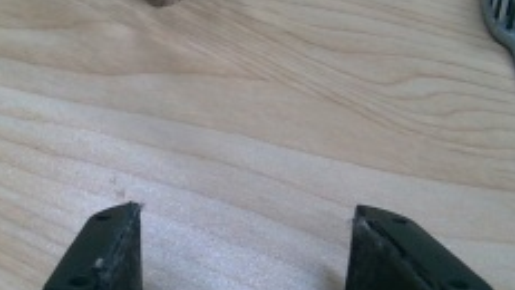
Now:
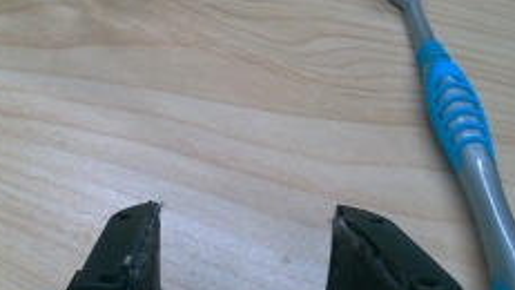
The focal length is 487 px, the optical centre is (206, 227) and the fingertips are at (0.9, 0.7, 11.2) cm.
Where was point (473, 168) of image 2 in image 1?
out of view
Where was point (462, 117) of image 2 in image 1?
out of view
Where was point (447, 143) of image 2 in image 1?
out of view
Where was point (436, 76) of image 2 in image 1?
out of view
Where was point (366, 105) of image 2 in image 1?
[477, 165]
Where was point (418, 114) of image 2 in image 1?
out of view
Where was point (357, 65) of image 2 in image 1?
[462, 114]
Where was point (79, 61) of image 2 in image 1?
[138, 92]
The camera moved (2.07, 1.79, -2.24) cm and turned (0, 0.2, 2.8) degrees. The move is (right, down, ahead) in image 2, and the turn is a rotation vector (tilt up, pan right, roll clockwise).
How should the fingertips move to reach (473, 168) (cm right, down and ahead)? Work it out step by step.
Match in image 1: out of view, so can't triangulate
Depth by eye: about 12.6 cm
Right of the camera = (x - centre x) * depth / focal length = (473 - 206) * 12.6 / 487 = 6.9 cm
Down from the camera = (y - centre y) * depth / focal length = (168 - 227) * 12.6 / 487 = -1.5 cm
From the fingertips = (right, down, depth) - fingertips = (6.9, -1.5, 12.6) - (0.9, 0.7, 11.2) = (6.0, -2.2, 1.4) cm
Between the fingers? no
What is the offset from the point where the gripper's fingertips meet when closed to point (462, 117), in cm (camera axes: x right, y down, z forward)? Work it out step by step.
Match in image 1: out of view, so can't triangulate
Depth by eye: about 13.3 cm
Right of the camera = (x - centre x) * depth / focal length = (462 - 206) * 13.3 / 487 = 7.0 cm
Down from the camera = (y - centre y) * depth / focal length = (117 - 227) * 13.3 / 487 = -3.0 cm
From the fingertips = (right, down, depth) - fingertips = (7.0, -3.0, 13.3) - (0.9, 0.7, 11.2) = (6.1, -3.7, 2.1) cm
Between the fingers? no
